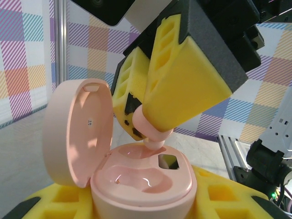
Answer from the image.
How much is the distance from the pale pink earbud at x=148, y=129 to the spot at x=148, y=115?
Around 0.7 cm.

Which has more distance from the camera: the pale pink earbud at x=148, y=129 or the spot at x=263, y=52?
It would be the spot at x=263, y=52.

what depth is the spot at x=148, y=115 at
Looks like 7.6 cm.

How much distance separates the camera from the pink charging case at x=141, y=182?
6.4 cm, roughly.

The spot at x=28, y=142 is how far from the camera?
I'd say 51.4 cm.

